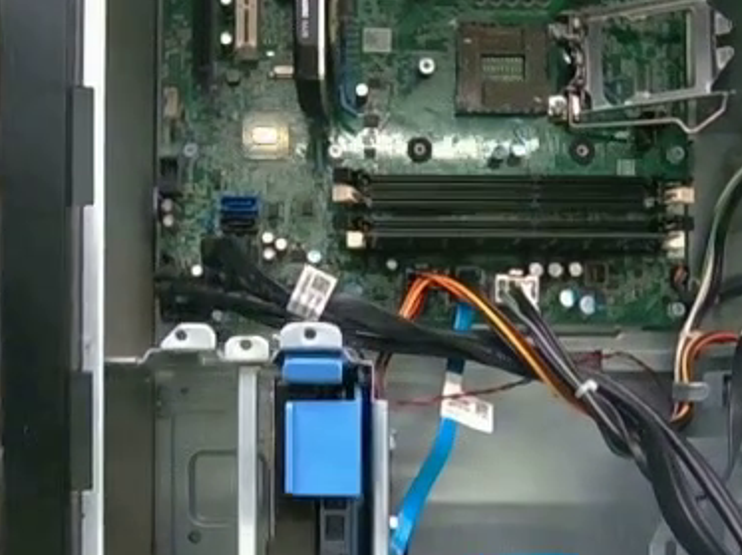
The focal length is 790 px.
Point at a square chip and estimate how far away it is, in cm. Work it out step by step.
Position in the image: (504, 58)
Edges: (459, 67), (548, 69)
Size in the image = sqrt((548 - 459)^2 + (69 - 67)^2) = 89 px
Real size ≈ 4.1 cm
Depth = focal length * real size / size in the image = 790 * 4.1 / 89 = 36.4 cm
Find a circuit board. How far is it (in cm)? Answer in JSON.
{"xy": [438, 136], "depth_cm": 36.2}
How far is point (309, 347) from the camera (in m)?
0.221
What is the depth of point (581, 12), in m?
0.357
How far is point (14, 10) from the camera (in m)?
0.204
